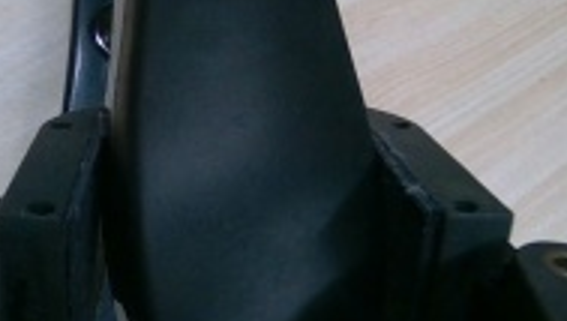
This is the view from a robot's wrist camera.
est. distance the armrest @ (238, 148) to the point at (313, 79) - 17 millimeters.
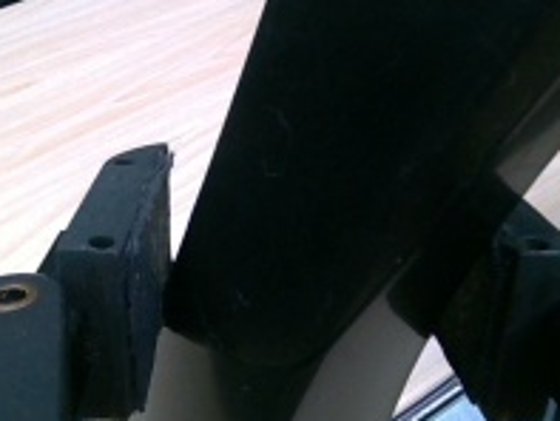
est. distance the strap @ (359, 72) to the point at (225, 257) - 31 millimeters.
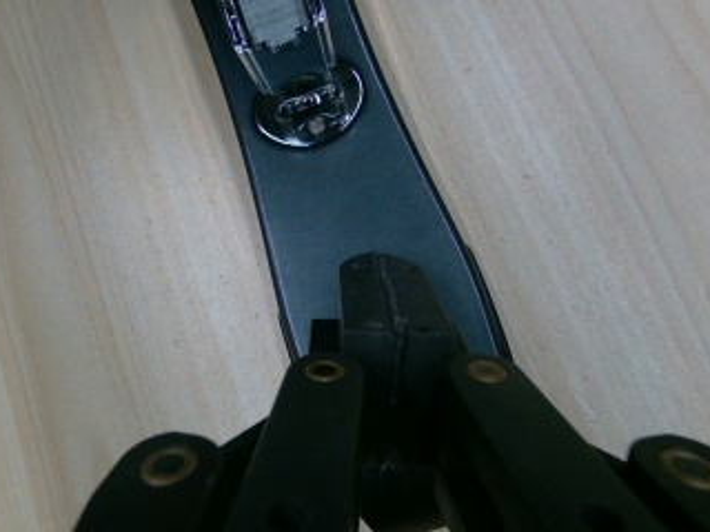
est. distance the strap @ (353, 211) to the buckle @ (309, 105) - 29 millimeters.
